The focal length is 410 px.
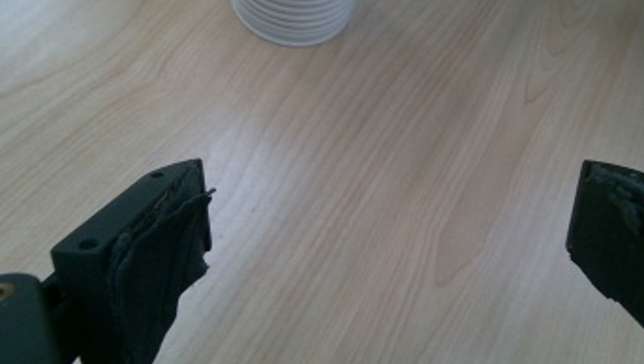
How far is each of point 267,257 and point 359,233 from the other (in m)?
0.04

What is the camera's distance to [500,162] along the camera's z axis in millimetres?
223

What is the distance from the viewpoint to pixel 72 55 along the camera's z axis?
214 millimetres

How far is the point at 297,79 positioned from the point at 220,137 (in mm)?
53

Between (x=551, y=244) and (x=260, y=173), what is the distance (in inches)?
6.20

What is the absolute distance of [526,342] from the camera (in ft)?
0.63

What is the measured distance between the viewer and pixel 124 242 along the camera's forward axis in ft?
0.22

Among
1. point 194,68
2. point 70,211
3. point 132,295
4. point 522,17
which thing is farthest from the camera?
point 522,17

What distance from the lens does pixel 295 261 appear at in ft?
0.63

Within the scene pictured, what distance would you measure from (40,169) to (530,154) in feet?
0.82

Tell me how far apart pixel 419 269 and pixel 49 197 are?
0.567 ft

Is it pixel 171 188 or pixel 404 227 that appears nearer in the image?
pixel 171 188

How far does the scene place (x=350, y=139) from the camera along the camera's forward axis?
217mm

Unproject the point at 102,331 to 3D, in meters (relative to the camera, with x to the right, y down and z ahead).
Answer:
(-0.035, 0.024, 0.067)

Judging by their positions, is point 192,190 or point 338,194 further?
point 338,194

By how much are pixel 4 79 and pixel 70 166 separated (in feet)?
0.19

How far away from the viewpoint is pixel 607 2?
279 millimetres

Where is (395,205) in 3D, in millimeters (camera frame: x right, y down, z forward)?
(38, 12, 207)

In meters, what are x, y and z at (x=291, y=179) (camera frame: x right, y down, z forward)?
(-0.015, -0.002, 0.205)

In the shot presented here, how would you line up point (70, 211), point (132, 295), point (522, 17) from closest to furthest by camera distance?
point (132, 295) < point (70, 211) < point (522, 17)

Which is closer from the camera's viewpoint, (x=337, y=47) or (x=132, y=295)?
(x=132, y=295)

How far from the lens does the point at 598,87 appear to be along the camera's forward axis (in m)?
0.25

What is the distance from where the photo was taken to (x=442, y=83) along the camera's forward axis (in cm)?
23.6
